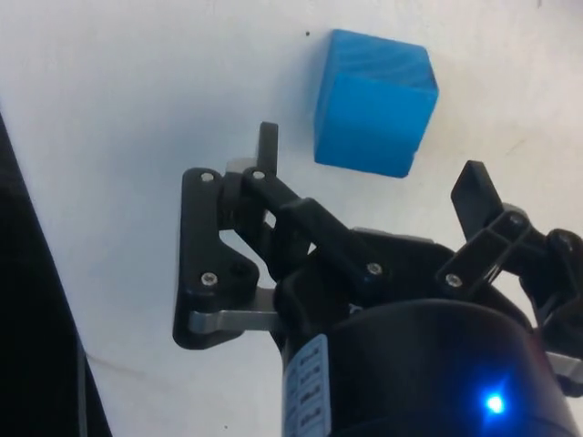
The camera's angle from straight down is 40 degrees.
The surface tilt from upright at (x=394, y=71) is 1 degree.
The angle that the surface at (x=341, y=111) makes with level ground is 1 degree.
